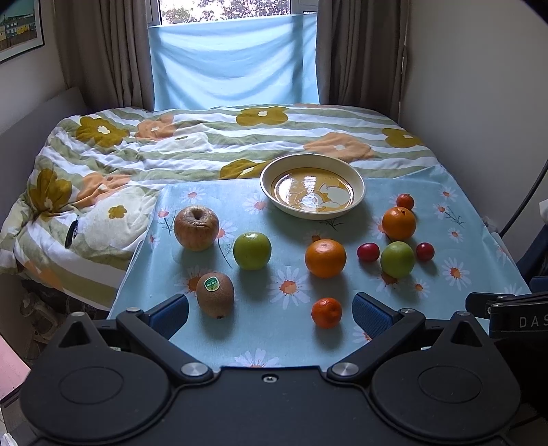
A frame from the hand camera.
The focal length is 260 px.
<question>Let me know the depth of point (244, 327). [millimetres] Use a full sentence.</question>
<answer>In this image, the depth of point (244, 327) is roughly 312 millimetres.</answer>
<question>what is distance between point (190, 102) and point (261, 345)
[millimetres] Use a full sentence.</question>
<answer>The vector from point (190, 102) to point (261, 345) has a length of 1736 millimetres.</answer>
<question>Where along the depth axis is point (261, 345), counting from the camera? [millimetres] Use a full sentence.</question>
<answer>Point (261, 345) is at a depth of 294 millimetres.</answer>
<question>Which is farther out, point (399, 293) or point (305, 135)? Use a full sentence.</question>
<answer>As for point (399, 293) and point (305, 135), the farther away is point (305, 135).</answer>
<question>how far point (305, 135) from point (244, 327)
[millimetres] Use a full sentence.</question>
<answer>distance from point (305, 135) to point (244, 327) is roughly 969 millimetres</answer>
